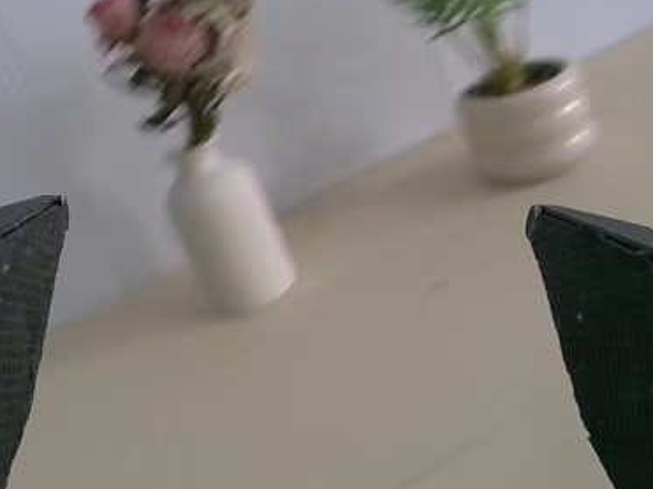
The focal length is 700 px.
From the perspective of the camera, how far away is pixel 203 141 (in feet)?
1.857

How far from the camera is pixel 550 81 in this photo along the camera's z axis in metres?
0.586

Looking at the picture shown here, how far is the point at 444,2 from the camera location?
23.58 inches

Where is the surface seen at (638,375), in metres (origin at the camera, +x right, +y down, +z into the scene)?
(0.035, 0.015, 0.083)

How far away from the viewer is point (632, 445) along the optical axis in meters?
0.085

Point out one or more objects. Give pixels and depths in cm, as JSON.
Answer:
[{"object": "vase", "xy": [229, 233], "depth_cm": 57.9}]

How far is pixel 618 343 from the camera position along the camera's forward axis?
87mm

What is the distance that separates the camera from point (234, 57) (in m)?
0.517

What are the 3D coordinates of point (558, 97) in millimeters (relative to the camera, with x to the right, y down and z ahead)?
(188, -121, 577)

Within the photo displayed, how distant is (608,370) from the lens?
0.089m

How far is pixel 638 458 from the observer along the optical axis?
0.275ft
